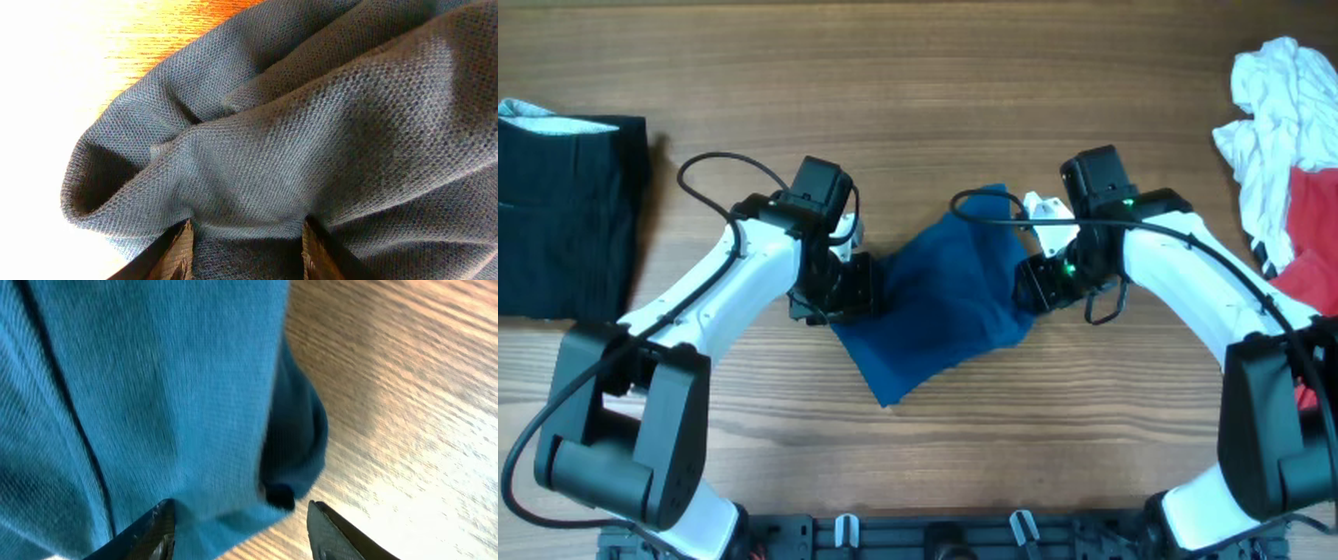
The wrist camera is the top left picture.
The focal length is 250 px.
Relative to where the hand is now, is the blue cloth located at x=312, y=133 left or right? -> Right for the blue cloth located at x=312, y=133.
